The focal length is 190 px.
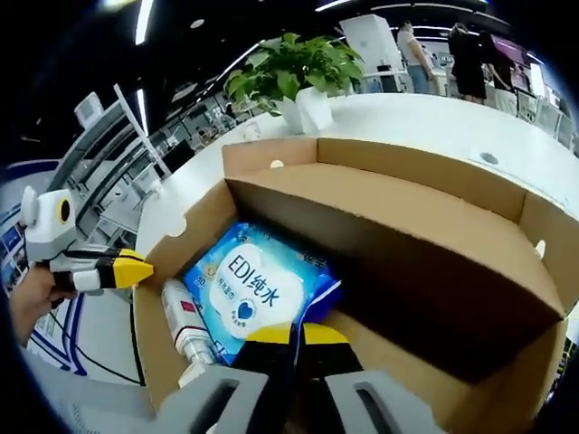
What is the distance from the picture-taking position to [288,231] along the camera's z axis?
0.533 ft

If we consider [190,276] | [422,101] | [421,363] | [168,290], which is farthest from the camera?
[422,101]

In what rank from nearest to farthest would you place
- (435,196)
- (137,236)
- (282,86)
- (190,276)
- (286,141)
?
(435,196) < (190,276) < (286,141) < (282,86) < (137,236)

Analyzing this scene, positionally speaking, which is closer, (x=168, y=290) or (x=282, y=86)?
(x=168, y=290)

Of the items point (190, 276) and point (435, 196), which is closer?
point (435, 196)

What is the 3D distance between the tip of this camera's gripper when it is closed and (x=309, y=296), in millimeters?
11

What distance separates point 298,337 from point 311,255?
7.2cm

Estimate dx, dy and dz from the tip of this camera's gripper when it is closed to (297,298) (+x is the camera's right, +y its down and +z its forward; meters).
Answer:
(-0.011, -0.007, 0.007)

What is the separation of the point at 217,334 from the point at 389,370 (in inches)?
5.56

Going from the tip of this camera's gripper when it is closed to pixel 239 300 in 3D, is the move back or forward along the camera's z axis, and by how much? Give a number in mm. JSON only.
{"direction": "forward", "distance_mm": 24}

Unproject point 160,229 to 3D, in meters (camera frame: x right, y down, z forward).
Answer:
(-0.397, -0.012, 0.457)

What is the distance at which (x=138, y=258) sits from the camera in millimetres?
157

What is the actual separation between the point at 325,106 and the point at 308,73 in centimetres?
13.7

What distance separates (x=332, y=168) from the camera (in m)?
0.223

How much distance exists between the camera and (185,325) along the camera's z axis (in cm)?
12.9

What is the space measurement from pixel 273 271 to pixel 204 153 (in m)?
1.240

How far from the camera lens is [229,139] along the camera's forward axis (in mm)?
1008

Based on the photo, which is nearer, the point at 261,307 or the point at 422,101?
the point at 261,307

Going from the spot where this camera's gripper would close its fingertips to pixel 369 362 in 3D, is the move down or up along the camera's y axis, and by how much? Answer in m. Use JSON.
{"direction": "down", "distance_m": 0.038}

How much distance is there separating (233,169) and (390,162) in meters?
0.184

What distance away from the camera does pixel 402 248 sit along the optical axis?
76 mm

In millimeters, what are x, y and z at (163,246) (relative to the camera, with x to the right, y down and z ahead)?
(-145, 14, 171)

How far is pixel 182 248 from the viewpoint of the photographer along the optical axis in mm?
184

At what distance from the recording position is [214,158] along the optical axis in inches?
30.12

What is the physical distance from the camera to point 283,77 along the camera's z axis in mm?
305

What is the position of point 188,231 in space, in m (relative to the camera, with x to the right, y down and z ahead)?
(-0.118, -0.003, 0.186)

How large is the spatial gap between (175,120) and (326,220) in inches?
267.41
